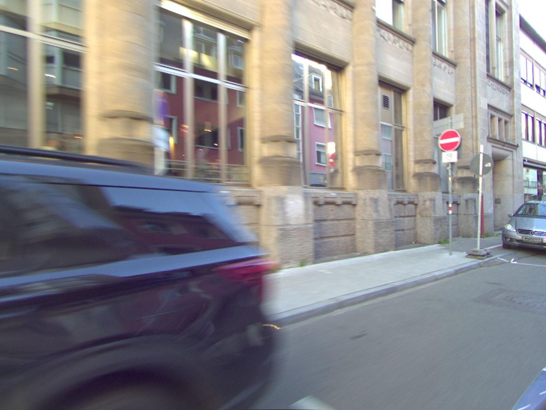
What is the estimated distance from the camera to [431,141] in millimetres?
11805

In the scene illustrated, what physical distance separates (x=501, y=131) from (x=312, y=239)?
1356 centimetres

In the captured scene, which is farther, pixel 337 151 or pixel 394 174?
pixel 394 174

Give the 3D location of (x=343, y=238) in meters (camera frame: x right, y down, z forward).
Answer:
(1.97, 0.90, 9.37)

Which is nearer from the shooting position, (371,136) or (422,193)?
(371,136)

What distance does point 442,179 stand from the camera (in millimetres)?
11814

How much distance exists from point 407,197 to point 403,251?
2.35 m

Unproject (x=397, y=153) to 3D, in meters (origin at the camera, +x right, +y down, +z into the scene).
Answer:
(4.68, -1.87, 12.54)

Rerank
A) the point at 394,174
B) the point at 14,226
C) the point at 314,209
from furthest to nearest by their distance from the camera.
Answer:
the point at 394,174
the point at 314,209
the point at 14,226

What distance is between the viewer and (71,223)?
54.3 inches

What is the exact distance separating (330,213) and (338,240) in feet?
2.48

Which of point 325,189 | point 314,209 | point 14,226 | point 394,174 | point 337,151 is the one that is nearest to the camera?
point 14,226

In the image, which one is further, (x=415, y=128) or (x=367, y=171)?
(x=415, y=128)

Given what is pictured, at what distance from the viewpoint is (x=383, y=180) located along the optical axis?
9.66 metres

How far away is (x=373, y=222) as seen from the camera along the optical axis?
30.6ft

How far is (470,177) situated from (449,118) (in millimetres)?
2590

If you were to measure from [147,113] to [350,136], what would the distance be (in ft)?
19.9

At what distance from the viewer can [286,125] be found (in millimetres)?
7730

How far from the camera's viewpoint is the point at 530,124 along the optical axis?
1949 cm

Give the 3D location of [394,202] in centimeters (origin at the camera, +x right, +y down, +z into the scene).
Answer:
(369, -7, 1012)

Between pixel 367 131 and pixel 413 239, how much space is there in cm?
423

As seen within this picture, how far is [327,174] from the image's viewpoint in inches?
377

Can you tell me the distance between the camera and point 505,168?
16.5m
